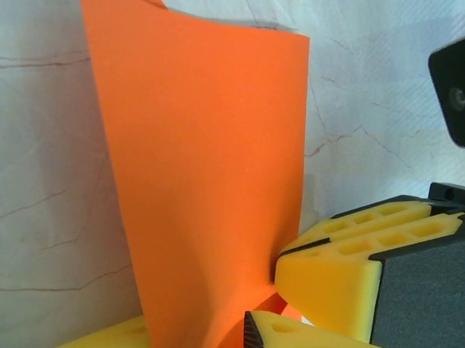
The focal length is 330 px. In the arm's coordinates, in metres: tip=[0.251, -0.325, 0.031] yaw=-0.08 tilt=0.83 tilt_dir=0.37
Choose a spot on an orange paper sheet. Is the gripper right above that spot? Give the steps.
Orange paper sheet: pixel (203, 97)
Where the gripper would land: (198, 322)
Gap right in the image ≈ 0.005 m
Gap up in the image ≈ 0.065 m
Image right, in the arm's axes = (cos(yaw), sin(yaw)) = (cos(-0.08), sin(-0.08)) = (0.997, -0.080)
Image up, in the arm's axes = (-sin(yaw), cos(yaw)) = (0.080, 0.997)
Move = gap right × image right + gap up × image up = 0.005 × (0.997, -0.080) + 0.065 × (0.080, 0.997) = (0.010, 0.064) m
Target = tip + move = (0.251, -0.325) + (0.010, 0.064) = (0.261, -0.261) m
Length of the move = √(0.010² + 0.064²) = 0.065 m
Lined up (within 0.02 m)? 0.065 ≥ 0.02, so no
